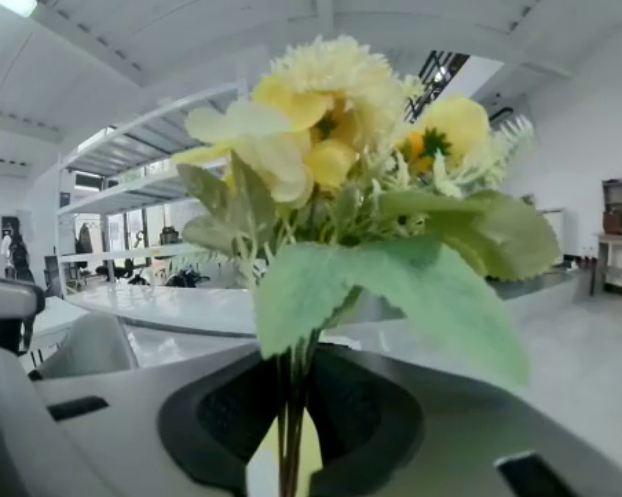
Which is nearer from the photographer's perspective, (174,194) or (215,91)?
(215,91)

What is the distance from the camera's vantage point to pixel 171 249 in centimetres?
99.6

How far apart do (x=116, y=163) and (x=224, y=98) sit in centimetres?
143.2

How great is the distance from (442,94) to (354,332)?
12.740ft

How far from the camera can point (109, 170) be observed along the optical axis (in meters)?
1.47

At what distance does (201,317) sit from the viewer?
105.4cm

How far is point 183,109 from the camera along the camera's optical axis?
0.97 metres

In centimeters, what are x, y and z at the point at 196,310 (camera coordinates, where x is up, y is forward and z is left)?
(-39.1, 114.8, 70.2)

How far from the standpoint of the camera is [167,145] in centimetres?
138.3

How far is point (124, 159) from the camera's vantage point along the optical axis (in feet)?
4.53

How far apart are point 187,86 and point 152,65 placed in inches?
18.99

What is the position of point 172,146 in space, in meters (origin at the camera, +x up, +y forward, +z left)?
(0.867, 1.431, 1.175)

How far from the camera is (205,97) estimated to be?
2.938 feet

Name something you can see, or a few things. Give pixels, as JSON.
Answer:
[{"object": "blooms", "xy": [328, 123]}]

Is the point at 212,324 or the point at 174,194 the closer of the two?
the point at 212,324

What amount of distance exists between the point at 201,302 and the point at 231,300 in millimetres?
215

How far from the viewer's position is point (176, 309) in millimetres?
1161
